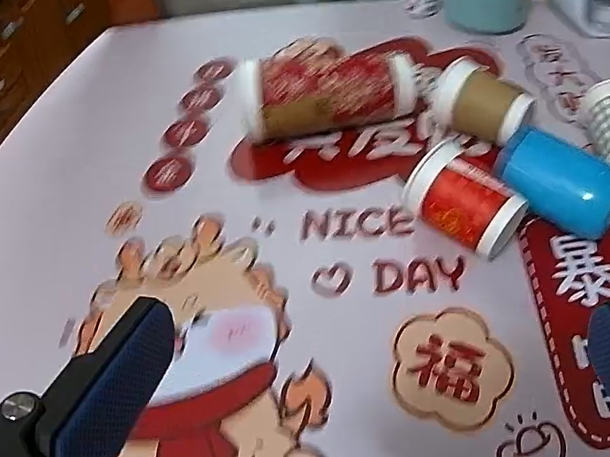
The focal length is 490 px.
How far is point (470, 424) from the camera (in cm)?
27.2
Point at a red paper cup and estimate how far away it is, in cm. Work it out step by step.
Pixel: (451, 193)
Endpoints: (443, 232), (484, 172)
Apparent size = √((484 − 443)² + (232 − 172)²) = 73 px
Physical size ≈ 5.4 cm
Depth = focal length × physical size ÷ apparent size = 490 × 5.4 ÷ 73 = 36.2 cm
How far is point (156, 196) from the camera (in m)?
0.443
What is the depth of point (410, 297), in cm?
34.9
